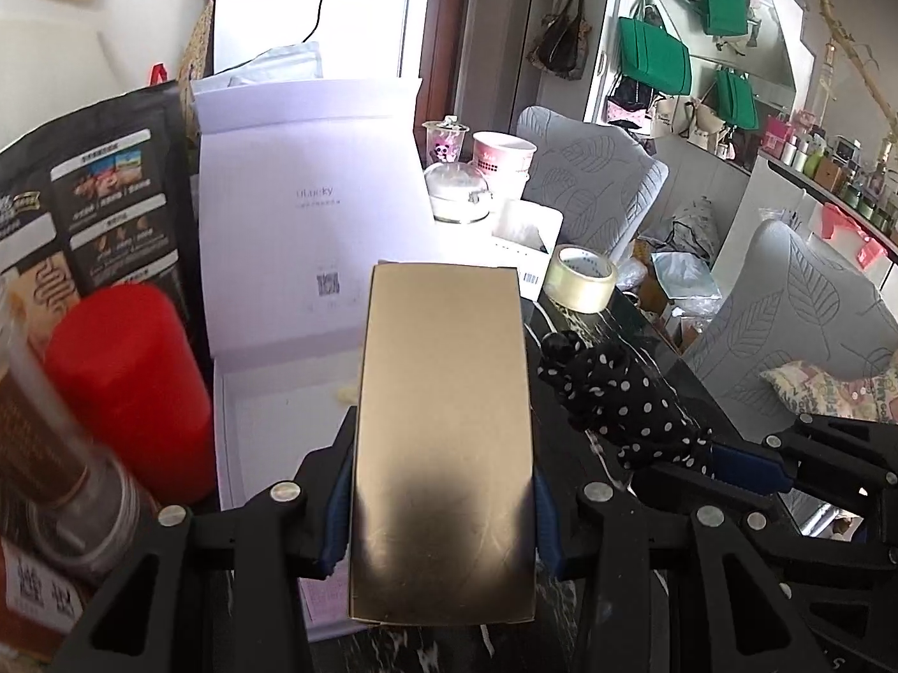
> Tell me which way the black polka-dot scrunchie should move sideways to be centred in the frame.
Left
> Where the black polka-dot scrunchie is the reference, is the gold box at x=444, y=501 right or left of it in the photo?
Left
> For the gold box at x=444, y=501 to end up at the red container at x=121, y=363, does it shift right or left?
Left
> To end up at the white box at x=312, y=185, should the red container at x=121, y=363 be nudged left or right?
Right
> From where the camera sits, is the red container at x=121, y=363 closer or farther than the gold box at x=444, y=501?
Farther
